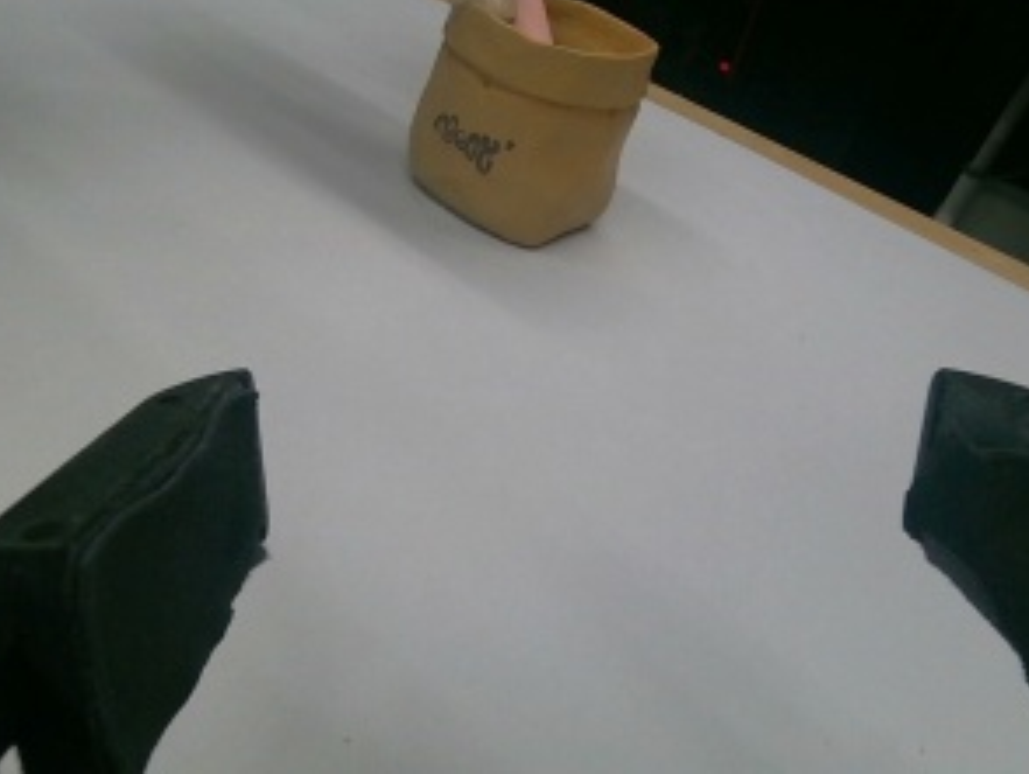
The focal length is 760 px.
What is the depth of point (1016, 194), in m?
1.481
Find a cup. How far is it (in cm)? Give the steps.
Position in the image: (526, 117)
Edges: (428, 82), (621, 147)
Size in the image = √((621 − 428)² + (147 − 82)²) = 204 px
Physical size ≈ 7.6 cm
Distance = focal length × physical size / size in the image = 760 × 7.6 / 204 = 28.3 cm
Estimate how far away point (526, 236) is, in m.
0.292
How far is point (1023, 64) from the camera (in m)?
1.370
